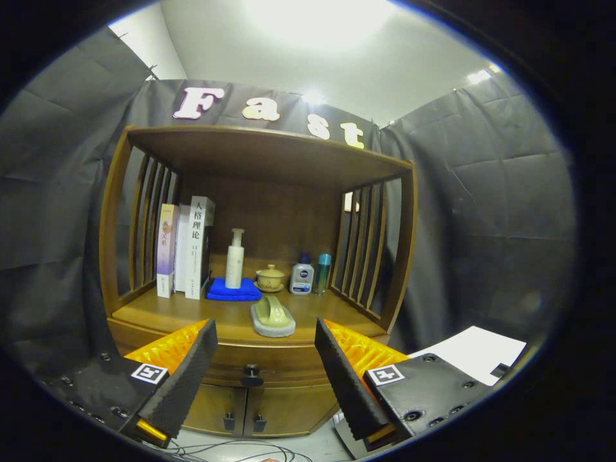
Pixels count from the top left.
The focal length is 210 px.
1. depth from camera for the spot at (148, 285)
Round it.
36 centimeters.
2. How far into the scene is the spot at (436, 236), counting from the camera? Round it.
92 centimeters.
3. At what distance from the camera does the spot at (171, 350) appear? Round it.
8 centimeters.
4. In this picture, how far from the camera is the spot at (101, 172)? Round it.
55 centimeters.
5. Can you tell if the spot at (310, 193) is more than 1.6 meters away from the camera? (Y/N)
N.
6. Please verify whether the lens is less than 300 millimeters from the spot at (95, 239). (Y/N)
N.
